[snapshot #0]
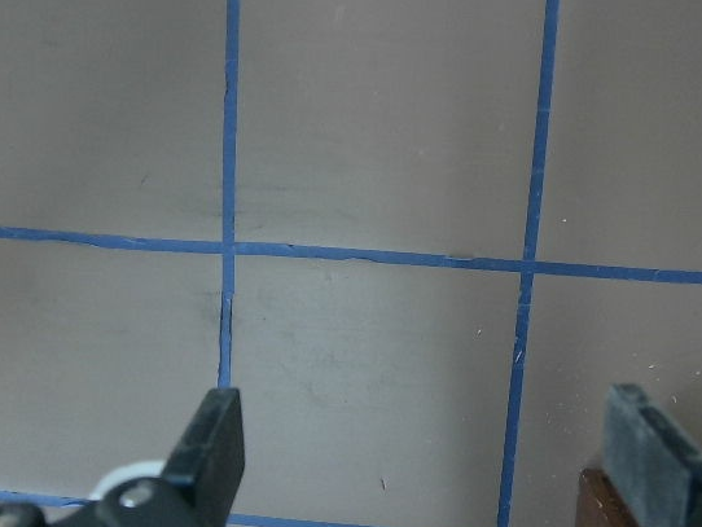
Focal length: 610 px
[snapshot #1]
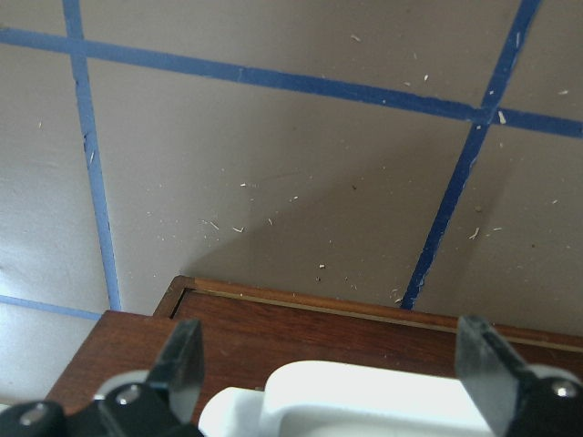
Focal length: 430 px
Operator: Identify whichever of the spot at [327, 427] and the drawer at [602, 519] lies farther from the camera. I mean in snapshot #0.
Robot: The spot at [327, 427]
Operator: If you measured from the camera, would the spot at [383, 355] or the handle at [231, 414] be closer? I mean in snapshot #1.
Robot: The handle at [231, 414]
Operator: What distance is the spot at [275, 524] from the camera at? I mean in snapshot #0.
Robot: 529 mm
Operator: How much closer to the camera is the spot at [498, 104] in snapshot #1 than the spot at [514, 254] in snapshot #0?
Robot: 232 mm
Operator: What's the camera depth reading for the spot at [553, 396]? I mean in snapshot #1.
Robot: 95 mm
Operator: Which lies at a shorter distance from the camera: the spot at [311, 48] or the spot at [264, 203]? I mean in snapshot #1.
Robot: The spot at [311, 48]
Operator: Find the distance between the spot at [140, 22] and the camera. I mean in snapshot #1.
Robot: 236 mm
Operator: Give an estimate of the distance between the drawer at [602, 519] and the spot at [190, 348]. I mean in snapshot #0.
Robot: 342 mm
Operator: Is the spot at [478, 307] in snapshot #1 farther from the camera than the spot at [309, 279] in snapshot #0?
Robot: No
